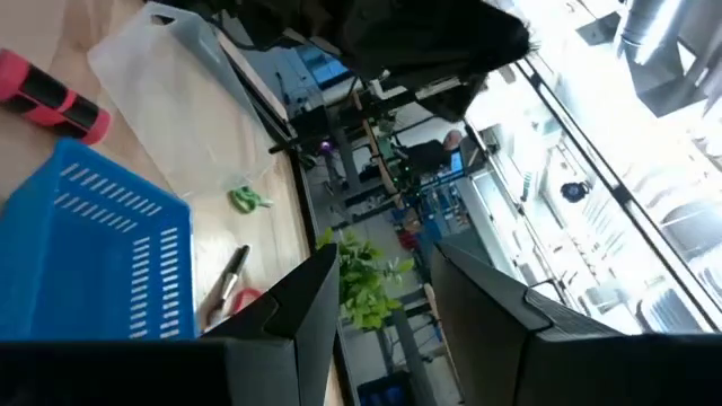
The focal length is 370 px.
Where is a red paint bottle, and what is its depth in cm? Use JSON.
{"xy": [51, 95], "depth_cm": 25.8}
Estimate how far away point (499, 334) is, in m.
0.071
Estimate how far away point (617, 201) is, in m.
3.008
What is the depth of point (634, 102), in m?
2.585
